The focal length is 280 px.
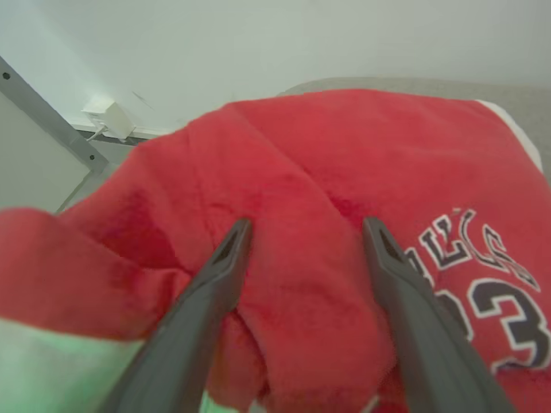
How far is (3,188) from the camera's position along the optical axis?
0.548 m

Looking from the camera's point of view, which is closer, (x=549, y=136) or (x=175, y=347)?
(x=175, y=347)

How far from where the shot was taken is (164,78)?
22.26 inches

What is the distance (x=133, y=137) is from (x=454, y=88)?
74.2 cm

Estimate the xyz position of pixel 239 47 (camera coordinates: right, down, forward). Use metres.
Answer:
(-0.056, -0.253, 0.456)

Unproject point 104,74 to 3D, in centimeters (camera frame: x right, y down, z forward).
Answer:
(-35.4, -27.6, 61.3)

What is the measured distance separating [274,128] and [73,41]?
2.075ft

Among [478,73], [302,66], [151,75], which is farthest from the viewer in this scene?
[151,75]

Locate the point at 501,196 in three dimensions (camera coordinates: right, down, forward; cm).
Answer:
(10.1, -0.5, 11.4)

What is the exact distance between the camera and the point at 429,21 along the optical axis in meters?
0.328

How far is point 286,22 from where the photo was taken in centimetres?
39.7

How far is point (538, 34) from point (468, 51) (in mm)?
75

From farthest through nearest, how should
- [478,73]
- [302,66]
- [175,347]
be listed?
[302,66], [478,73], [175,347]

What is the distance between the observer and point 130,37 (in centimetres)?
51.6

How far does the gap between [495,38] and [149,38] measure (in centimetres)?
52.7

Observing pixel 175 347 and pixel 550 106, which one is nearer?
pixel 175 347

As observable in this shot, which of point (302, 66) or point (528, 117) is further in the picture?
point (302, 66)

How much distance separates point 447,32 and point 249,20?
10.72 inches

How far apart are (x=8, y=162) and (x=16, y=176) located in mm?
30

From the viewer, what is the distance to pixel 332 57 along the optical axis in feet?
1.349

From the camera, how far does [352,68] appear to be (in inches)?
16.19

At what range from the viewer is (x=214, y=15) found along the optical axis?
42.9 cm

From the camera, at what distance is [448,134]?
5.86 inches
